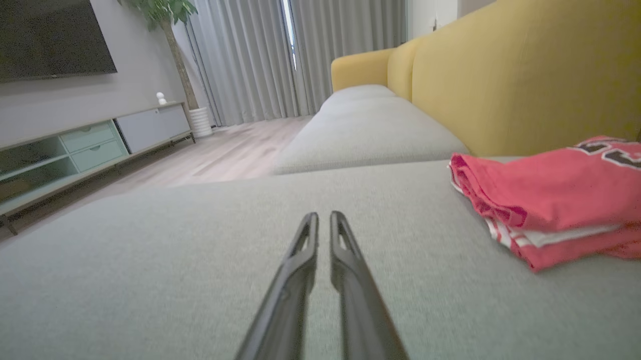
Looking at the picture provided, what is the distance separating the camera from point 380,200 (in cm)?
33.2

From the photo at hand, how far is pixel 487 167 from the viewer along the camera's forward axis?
0.28 m

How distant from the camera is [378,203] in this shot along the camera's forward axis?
12.80 inches

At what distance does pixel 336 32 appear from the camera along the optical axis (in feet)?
10.33

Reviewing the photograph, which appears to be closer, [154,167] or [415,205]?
[415,205]

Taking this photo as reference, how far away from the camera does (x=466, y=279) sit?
0.21 metres

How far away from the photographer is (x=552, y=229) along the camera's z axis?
203 mm

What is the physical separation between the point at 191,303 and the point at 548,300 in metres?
0.30

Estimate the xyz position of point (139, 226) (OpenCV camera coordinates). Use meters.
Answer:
(-0.280, 0.041, 0.375)

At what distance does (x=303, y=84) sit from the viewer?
11.514 feet

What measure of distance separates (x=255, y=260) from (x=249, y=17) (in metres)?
3.96

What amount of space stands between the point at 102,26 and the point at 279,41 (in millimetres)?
1927

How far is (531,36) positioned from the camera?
44.9cm

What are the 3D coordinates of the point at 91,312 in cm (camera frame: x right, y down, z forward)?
(-23.1, 11.3, 23.8)

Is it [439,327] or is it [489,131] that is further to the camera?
[489,131]

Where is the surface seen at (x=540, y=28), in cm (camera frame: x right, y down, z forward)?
(41.1, -32.4, 43.8)

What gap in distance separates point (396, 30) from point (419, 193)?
3532mm

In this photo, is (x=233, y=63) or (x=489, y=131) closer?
(x=489, y=131)

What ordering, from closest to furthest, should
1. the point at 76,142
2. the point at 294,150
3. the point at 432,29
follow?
the point at 294,150 < the point at 76,142 < the point at 432,29

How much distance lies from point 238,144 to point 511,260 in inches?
102.80

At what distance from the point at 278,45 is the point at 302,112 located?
931 millimetres

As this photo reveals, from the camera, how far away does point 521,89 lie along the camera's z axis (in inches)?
19.21

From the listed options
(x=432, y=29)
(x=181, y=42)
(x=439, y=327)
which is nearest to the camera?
(x=439, y=327)
